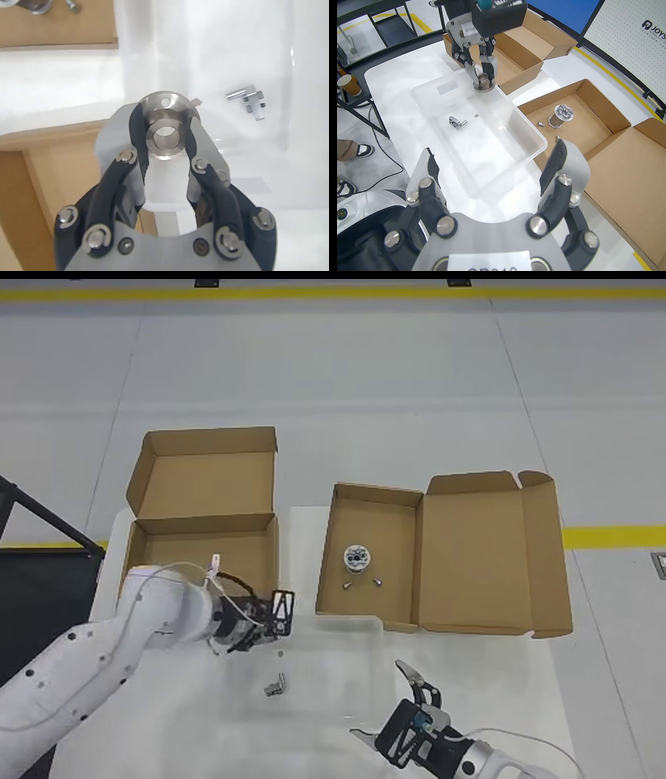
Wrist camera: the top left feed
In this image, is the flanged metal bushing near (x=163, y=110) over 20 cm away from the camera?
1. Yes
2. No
2.
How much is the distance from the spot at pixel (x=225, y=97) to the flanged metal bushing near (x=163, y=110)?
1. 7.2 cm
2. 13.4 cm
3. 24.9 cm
2.
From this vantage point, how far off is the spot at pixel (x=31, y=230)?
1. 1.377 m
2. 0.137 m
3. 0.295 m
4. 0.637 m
3.
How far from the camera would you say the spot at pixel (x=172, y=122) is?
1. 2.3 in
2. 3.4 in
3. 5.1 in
3.
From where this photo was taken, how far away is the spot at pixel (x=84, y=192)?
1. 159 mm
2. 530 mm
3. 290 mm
3.
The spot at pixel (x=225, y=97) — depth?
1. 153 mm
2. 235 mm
2.
